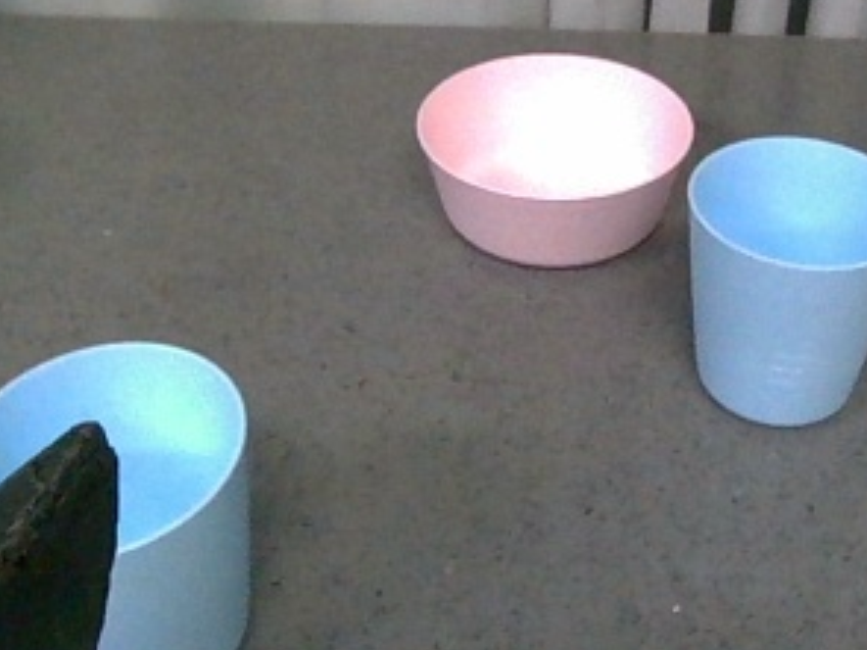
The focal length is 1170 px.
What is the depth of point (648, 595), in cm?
35.9
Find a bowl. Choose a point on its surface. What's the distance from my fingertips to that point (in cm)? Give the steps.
Where the fingertips would meet: at (592, 450), depth ≈ 10.0 cm
Bowl: at (553, 151), depth ≈ 55.9 cm
Forward = object depth - fingertip depth = 55.9 - 10.0 = 45.9 cm
Right of the fingertips ≈ 1.8 cm
Down from the fingertips ≈ -4.0 cm
Distance = sqrt(forward^2 + right^2 + down^2) = sqrt(45.9^2 + 1.8^2 + (-4.0)^2) = 46.1 cm
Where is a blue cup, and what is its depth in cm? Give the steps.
Position in the image: (803, 225)
Edges: (803, 139), (803, 425)
Size in pixels = 425 - 139 = 286 px
Physical size ≈ 10.2 cm
Depth = focal length * physical size / size in pixels = 1170 * 10.2 / 286 = 41.7 cm
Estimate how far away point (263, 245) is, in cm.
51.4
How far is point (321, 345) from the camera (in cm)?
45.9
